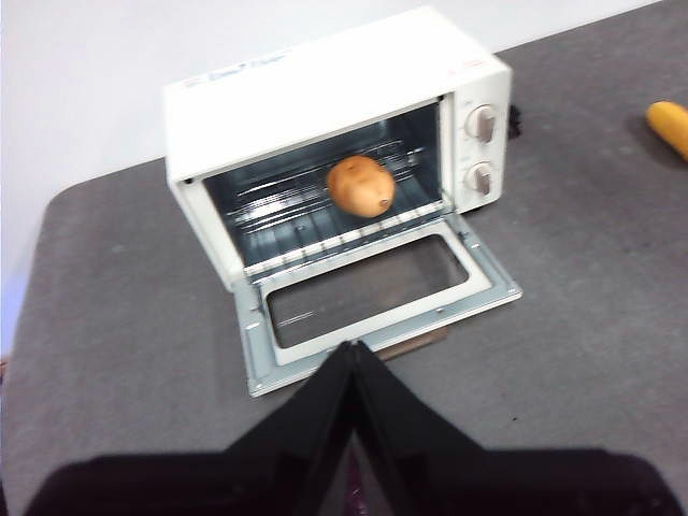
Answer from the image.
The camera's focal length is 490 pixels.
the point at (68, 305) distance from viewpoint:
0.671m.
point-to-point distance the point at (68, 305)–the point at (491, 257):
0.562m.
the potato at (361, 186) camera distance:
0.536m.
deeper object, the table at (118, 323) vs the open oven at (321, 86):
The table.
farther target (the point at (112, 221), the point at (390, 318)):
The point at (112, 221).
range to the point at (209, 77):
0.602m.
